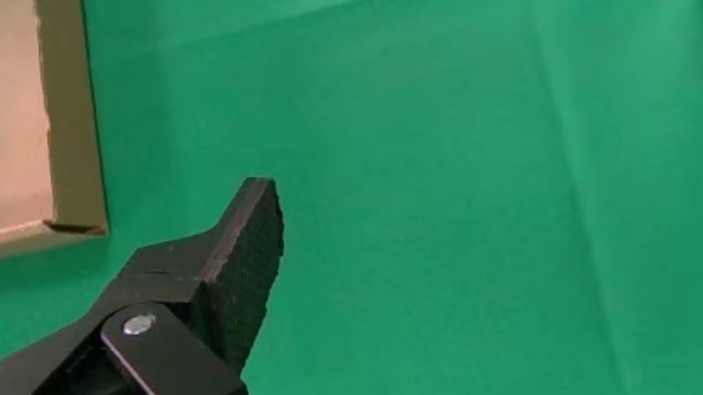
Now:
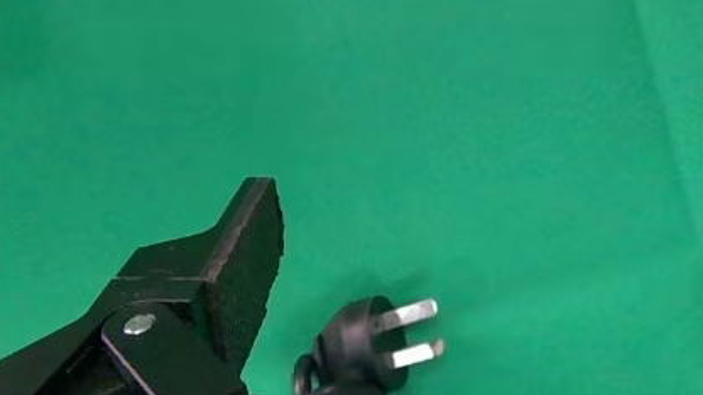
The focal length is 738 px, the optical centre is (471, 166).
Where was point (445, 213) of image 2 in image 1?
[443, 371]
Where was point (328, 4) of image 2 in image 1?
[371, 220]
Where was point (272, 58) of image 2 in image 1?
[331, 255]
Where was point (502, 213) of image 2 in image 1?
[483, 373]
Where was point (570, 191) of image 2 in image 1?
[533, 360]
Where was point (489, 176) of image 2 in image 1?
[475, 346]
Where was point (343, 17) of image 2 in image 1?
[381, 229]
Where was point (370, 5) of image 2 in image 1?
[399, 222]
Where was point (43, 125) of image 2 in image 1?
hidden
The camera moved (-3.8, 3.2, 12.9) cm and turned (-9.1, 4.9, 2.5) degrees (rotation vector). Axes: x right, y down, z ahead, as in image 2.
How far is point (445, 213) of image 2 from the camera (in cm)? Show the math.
Same point in image 1: (443, 371)
Lens distortion: small
Without the rotation = (443, 371) rotated by (9.1, -4.9, -2.5) degrees = (387, 252)
Disparity in x = 387 - 445 = -58 px
Pixels from centre = 387 - 471 = -84 px
Depth = (focal length * move right - pixels from centre * move ahead) / disparity = (738 * (-3.8) - (-84) * 12.9) / (-58) = (-2804.4 - (-1083.6)) / (-58) = -1720.8 / (-58) = 29.7 cm
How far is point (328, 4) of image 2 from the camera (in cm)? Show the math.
Same point in image 1: (371, 220)
Lens distortion: small
Without the rotation = (371, 220) rotated by (9.1, -4.9, -2.5) degrees = (306, 108)
Disparity in y = 108 - 4 = 104 px
Pixels from centre = 108 - 166 = -58 px
Depth = (focal length * move down - pixels from centre * move ahead) / disparity = (738 * 3.2 - (-58) * 12.9) / 104 = (2361.6 - (-748.2)) / 104 = 3109.8 / 104 = 29.9 cm
